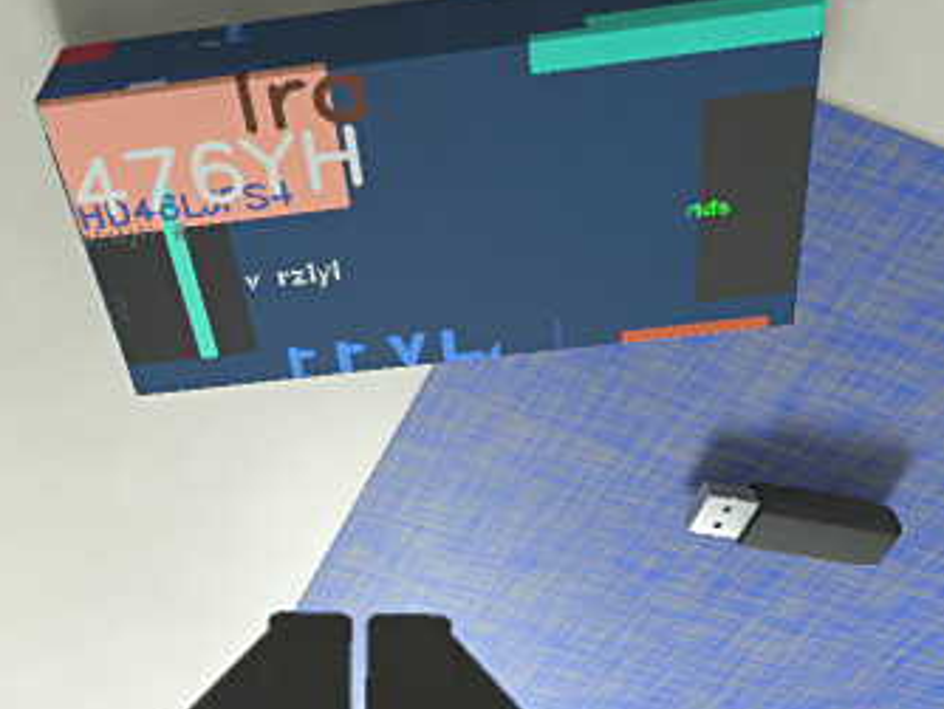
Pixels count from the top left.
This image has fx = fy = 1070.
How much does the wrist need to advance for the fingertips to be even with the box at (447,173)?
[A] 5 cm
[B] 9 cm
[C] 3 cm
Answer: B
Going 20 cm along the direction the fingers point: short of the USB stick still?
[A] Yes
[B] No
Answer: B
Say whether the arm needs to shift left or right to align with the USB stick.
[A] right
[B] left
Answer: A
